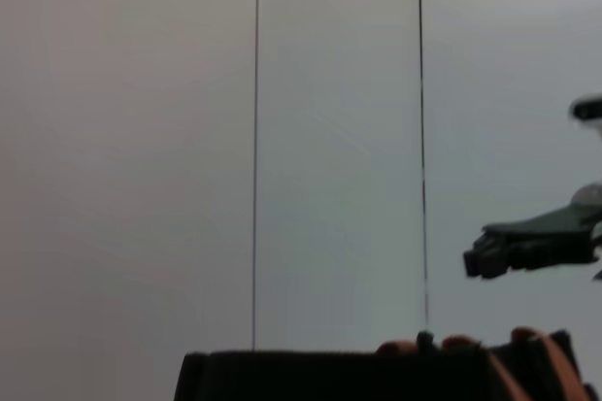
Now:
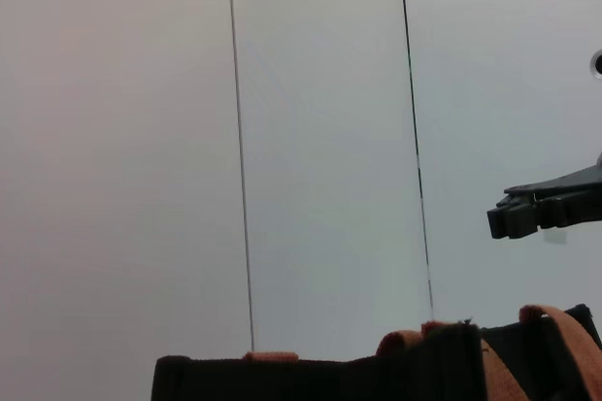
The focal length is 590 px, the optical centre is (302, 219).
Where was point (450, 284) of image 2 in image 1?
[444, 296]
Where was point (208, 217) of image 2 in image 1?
[221, 216]
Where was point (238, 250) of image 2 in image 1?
[246, 249]
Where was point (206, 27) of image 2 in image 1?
[232, 39]
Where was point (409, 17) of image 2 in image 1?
[424, 38]
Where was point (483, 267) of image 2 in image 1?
[477, 281]
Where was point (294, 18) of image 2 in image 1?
[314, 34]
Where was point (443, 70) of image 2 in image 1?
[453, 90]
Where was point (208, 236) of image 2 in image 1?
[220, 234]
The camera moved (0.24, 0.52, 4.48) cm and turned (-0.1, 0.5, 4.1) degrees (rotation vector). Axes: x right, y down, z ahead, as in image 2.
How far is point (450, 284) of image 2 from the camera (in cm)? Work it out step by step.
In image 1: (444, 296)
Lens distortion: small
With the camera's turn undone = (444, 296) rotated by (0.1, -0.5, -4.1) degrees = (444, 285)
Shift in x = 444 − 450 = -6 px, too small to triangulate
Depth by eye ≈ 95.3 cm
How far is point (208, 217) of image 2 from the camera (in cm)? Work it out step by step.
In image 1: (221, 216)
Lens distortion: small
With the camera's turn undone = (221, 216) rotated by (0.1, -0.5, -4.1) degrees = (216, 221)
Shift in x = 216 − 208 = 8 px, too small to triangulate
Depth by eye ≈ 64.9 cm
